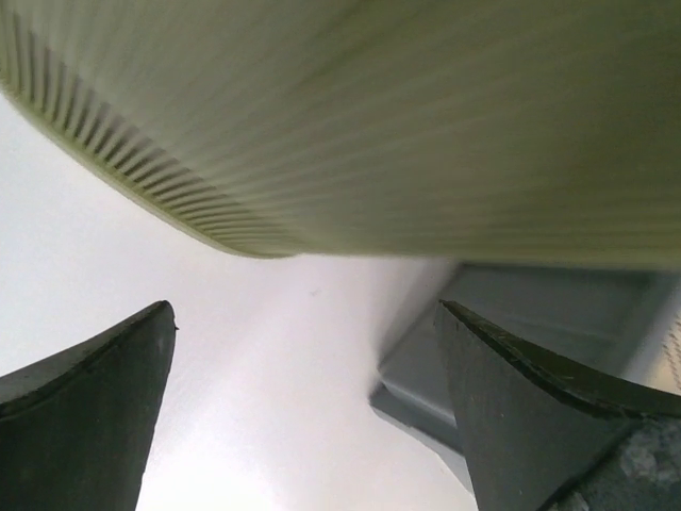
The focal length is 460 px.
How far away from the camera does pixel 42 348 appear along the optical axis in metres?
0.22

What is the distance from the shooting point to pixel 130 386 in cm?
10.8

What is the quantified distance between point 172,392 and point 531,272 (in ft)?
0.79

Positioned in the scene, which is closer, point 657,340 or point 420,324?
point 657,340

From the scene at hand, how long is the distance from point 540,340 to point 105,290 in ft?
0.81

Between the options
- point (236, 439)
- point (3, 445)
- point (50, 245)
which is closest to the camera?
point (3, 445)

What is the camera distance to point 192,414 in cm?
26.9

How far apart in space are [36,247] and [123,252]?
0.04 m

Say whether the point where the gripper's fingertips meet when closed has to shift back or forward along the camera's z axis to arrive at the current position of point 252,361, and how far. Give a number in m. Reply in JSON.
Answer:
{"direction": "forward", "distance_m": 0.139}

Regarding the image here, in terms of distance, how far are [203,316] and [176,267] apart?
34mm

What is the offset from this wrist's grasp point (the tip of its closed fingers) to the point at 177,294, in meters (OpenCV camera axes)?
(-0.083, 0.004, 0.111)

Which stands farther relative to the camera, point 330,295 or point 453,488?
point 453,488

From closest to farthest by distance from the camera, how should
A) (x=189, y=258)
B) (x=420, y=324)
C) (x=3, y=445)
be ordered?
(x=3, y=445)
(x=189, y=258)
(x=420, y=324)

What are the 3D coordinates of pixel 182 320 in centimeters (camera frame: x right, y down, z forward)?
(-9.3, 3.8, 26.2)

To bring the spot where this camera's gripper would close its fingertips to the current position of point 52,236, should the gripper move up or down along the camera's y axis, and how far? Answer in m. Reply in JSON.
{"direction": "up", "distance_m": 0.028}

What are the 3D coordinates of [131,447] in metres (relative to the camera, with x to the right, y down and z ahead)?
(-0.052, 0.047, 0.109)

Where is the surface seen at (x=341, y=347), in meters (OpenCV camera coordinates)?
(0.000, 0.065, 0.324)

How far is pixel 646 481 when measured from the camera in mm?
61

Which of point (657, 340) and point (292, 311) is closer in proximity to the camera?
point (657, 340)

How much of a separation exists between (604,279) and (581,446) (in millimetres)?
233

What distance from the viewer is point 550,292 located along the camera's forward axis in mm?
292

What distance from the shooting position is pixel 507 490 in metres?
0.10

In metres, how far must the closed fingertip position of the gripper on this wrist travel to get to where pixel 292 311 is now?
0.15

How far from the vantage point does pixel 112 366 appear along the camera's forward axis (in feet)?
0.32

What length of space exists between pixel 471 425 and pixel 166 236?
19.6 cm

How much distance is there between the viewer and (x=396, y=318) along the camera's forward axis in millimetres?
349

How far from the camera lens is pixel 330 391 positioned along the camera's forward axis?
322 mm
